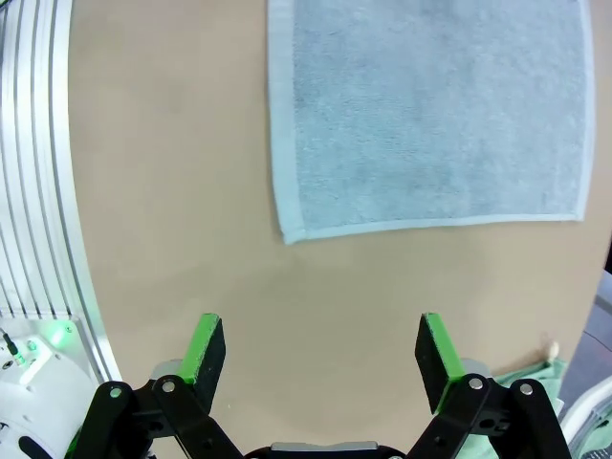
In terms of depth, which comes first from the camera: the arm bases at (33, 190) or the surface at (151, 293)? The surface at (151, 293)
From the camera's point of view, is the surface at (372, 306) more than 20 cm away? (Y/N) Y
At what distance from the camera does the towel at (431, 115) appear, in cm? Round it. Approximately 25 cm
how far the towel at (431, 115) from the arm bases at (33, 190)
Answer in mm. Approximately 456 mm
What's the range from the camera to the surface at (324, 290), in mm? Approximately 284 mm
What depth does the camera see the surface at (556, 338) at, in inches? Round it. Approximately 15 in
